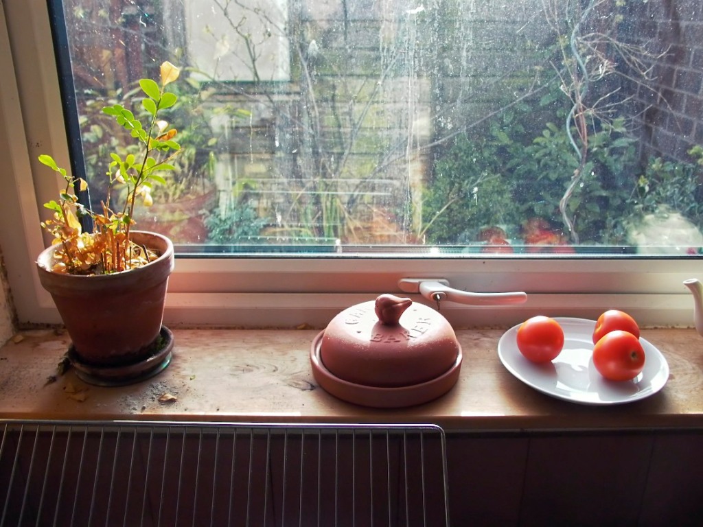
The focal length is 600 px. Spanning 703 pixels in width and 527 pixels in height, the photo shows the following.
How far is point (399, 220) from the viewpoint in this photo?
107 centimetres

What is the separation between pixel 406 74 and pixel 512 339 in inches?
18.7

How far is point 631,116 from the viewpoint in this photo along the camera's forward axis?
1.00 meters

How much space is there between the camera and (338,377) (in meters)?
0.89

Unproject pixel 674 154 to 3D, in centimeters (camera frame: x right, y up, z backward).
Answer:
(56, 19, -103)

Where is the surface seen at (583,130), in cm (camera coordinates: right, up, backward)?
(39, 23, -101)

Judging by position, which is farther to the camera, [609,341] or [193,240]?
[193,240]

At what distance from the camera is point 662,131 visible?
3.32 ft

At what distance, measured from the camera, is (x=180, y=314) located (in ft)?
3.56

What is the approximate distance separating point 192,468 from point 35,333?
15.3 inches

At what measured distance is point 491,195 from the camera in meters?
1.05

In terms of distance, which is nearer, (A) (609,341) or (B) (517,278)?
(A) (609,341)

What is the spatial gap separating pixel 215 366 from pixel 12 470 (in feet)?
1.03

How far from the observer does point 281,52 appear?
0.97 meters

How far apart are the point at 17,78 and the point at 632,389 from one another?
1062 millimetres

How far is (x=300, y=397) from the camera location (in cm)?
90

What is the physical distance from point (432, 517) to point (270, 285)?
1.58 feet

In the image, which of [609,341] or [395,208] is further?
[395,208]

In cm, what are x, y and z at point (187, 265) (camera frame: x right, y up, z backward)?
(-29, 0, -106)

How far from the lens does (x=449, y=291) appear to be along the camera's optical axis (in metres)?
1.00

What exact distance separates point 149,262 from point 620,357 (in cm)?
71
